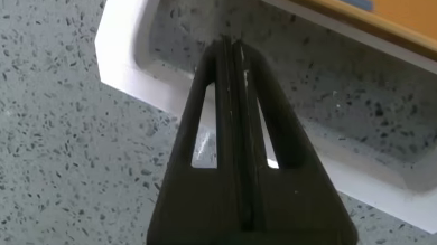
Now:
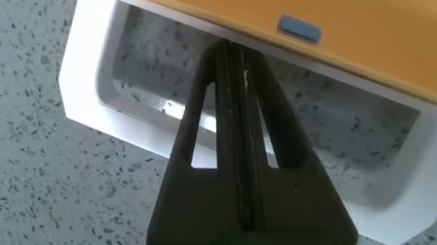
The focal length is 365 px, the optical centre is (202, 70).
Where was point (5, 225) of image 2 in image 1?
[37, 162]
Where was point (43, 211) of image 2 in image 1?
[78, 150]
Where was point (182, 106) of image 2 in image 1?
hidden
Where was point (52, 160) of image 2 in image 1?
[90, 95]
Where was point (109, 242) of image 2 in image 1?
[146, 184]
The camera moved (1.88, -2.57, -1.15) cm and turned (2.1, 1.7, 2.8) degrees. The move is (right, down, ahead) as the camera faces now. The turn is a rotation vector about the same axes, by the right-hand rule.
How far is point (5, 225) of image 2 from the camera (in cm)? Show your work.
Match in image 1: (37, 162)
Lens distortion: small
Without the rotation = (37, 162) rotated by (-2.1, -1.7, -2.8) degrees = (27, 186)
Shift in y = 186 − 225 = -39 px
Pixels from centre = 186 − 70 = 116 px
Depth = (focal length × move down − pixels from centre × move ahead) / shift = (365 × (-2.57) − 116 × (-1.15)) / (-39) = (-938.05 − (-133.4)) / (-39) = -804.65 / (-39) = 20.6 cm
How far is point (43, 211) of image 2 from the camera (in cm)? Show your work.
Match in image 1: (78, 150)
Lens distortion: small
Without the rotation = (78, 150) rotated by (-2.1, -1.7, -2.8) degrees = (69, 171)
Shift in y = 171 − 211 = -40 px
Pixels from centre = 171 − 70 = 101 px
Depth = (focal length × move down − pixels from centre × move ahead) / shift = (365 × (-2.57) − 101 × (-1.15)) / (-40) = (-938.05 − (-116.15)) / (-40) = -821.9 / (-40) = 20.5 cm
